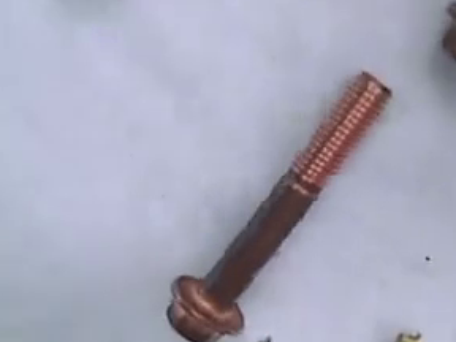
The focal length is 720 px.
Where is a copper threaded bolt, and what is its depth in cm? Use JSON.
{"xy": [205, 311], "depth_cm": 15.7}
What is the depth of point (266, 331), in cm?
17.6
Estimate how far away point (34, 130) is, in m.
0.158
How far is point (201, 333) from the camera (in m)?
0.161
